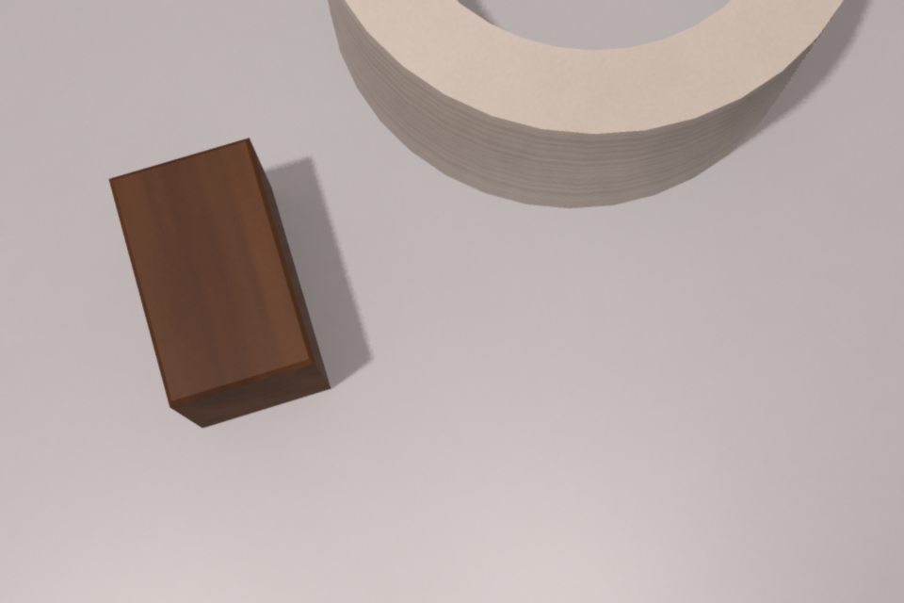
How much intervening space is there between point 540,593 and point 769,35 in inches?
4.67

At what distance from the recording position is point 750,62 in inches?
9.45

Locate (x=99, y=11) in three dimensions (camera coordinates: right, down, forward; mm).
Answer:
(-79, -65, 294)

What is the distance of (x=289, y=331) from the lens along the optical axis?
0.243 m

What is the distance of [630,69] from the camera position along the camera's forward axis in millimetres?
240

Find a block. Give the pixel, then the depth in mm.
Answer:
[218, 285], 245 mm

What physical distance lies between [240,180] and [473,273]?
2.26 inches

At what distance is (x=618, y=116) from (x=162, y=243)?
0.289 feet

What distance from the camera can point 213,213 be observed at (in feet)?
0.813

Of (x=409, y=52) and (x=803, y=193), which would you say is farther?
(x=803, y=193)

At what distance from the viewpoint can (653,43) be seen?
241 millimetres

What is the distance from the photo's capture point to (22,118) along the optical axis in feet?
0.945

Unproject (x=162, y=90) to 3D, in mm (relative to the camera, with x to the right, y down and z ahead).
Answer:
(-64, -47, 290)

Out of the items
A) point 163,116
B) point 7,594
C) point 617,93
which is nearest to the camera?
point 617,93

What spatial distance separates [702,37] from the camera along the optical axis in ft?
0.791

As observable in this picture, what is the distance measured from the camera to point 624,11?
294 mm

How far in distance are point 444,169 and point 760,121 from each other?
6.9 centimetres

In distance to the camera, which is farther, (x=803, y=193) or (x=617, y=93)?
(x=803, y=193)
